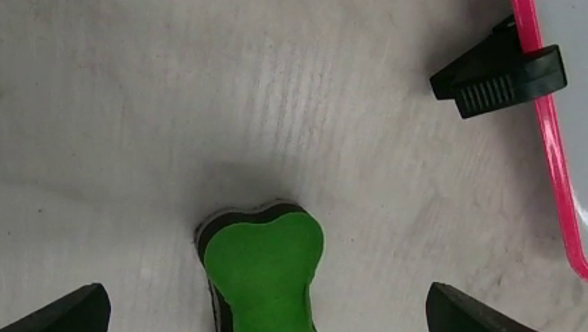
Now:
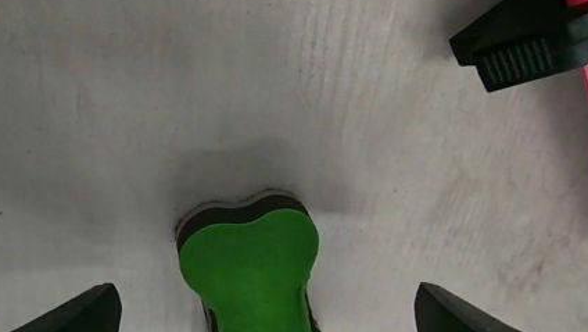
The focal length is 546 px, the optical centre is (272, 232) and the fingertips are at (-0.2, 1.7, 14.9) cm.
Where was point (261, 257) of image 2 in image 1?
[275, 255]
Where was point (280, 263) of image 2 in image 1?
[291, 261]
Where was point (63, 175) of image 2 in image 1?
[101, 178]
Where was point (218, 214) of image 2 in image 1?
[237, 217]
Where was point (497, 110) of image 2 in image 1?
[465, 140]
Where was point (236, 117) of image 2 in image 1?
[254, 134]
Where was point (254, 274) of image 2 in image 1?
[267, 271]
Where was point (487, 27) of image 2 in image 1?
[460, 67]
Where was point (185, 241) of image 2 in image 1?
[210, 237]
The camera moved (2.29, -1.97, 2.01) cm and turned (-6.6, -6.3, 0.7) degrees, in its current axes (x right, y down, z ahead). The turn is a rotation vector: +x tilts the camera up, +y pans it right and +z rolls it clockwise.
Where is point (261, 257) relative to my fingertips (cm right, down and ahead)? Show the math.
Match in image 1: (275, 255)
Lens distortion: small
With the camera's turn undone = (275, 255) rotated by (6.6, 6.3, -0.7) degrees = (335, 191)
Parallax in x = 335 − 261 = 74 px
Pixels from centre = 335 − 272 = 63 px
Depth = (focal length × move right − pixels from centre × move ahead) / parallax = (546 × 2.29 − 63 × 2.01) / 74 = (1250.34 − 126.63) / 74 = 1123.71 / 74 = 15.2 cm
Right of the camera = (x − centre x) × depth / focal length = (261 − 272) × 15.2 / 546 = -0.3 cm
Down from the camera = (y − centre y) × depth / focal length = (257 − 232) × 15.2 / 546 = 0.7 cm
From the fingertips = (right, down, depth) − fingertips = (-0.3, 0.7, 15.2) − (-0.2, 1.7, 14.9) = (-0.1, -1.0, 0.3) cm
Between the fingers? maybe
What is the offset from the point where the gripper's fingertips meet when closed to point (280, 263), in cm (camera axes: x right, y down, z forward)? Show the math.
Match in image 1: (291, 261)
Lens distortion: small
With the camera's turn undone = (291, 261) rotated by (6.6, 6.3, -0.7) degrees = (352, 197)
Parallax in x = 352 − 280 = 72 px
Pixels from centre = 352 − 272 = 80 px
Depth = (focal length × move right − pixels from centre × move ahead) / parallax = (546 × 2.29 − 80 × 2.01) / 72 = (1250.34 − 160.8) / 72 = 1089.54 / 72 = 15.1 cm
Right of the camera = (x − centre x) × depth / focal length = (280 − 272) × 15.1 / 546 = 0.2 cm
Down from the camera = (y − centre y) × depth / focal length = (263 − 232) × 15.1 / 546 = 0.9 cm
From the fingertips = (right, down, depth) − fingertips = (0.2, 0.9, 15.1) − (-0.2, 1.7, 14.9) = (0.4, -0.8, 0.2) cm
Between the fingers? maybe
